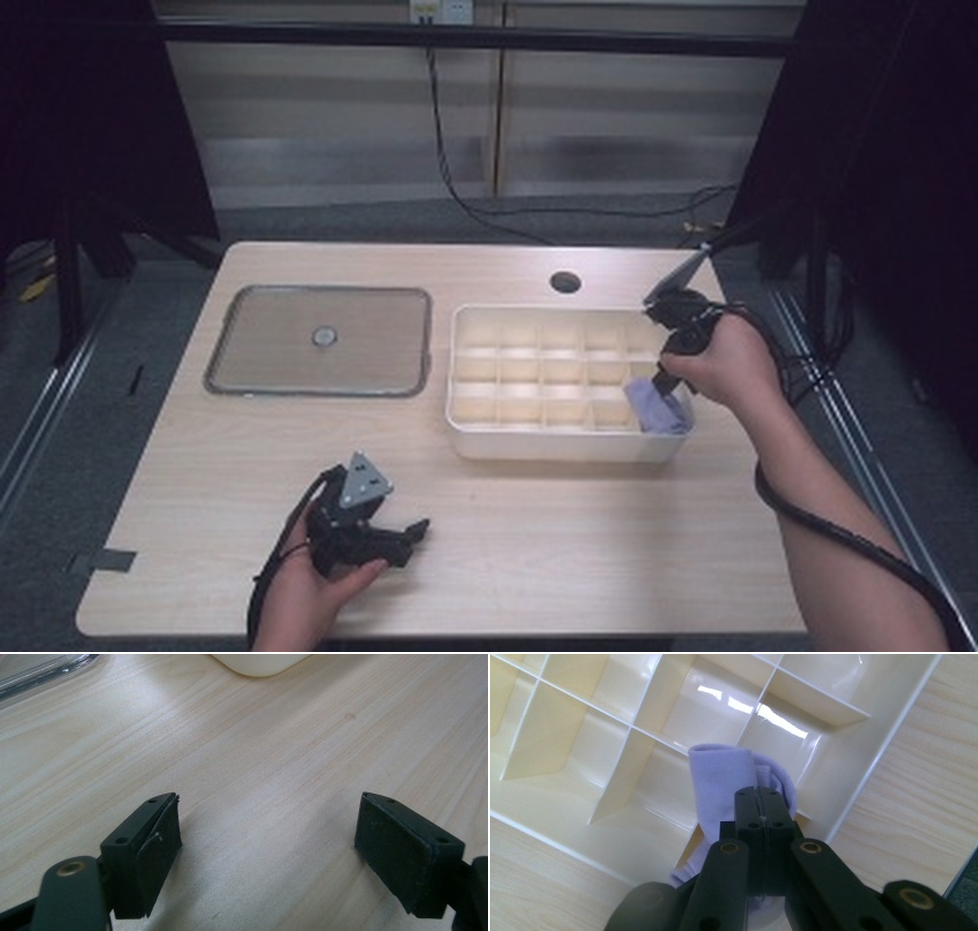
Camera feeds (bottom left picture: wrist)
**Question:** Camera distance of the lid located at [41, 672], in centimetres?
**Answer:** It's about 15.5 cm away.

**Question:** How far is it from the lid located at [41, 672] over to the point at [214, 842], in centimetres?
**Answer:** ~15.8 cm

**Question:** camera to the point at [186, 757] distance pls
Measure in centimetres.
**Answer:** About 12.7 cm.

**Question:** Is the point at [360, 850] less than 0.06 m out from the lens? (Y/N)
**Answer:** N

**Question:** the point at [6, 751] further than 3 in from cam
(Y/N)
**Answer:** Y

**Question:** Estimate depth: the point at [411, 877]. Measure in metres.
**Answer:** Approximately 0.064 m.

